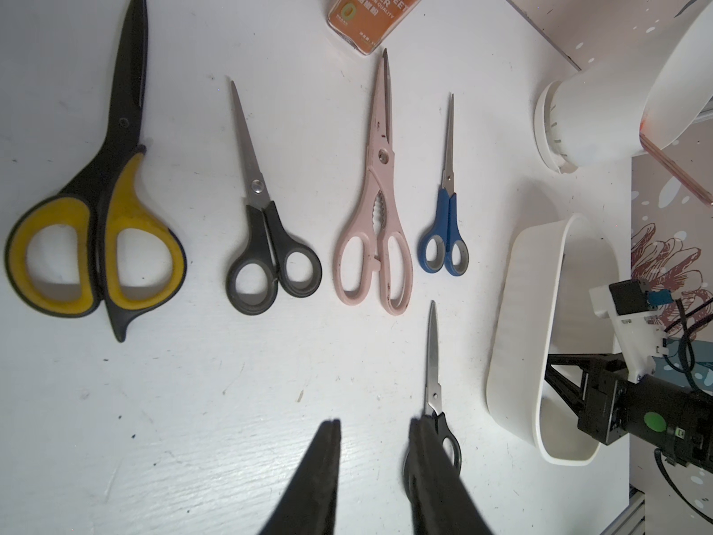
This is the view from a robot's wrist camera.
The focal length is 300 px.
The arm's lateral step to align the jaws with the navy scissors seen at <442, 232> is 0.06m right.
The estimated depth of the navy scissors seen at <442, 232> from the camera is 0.29m.
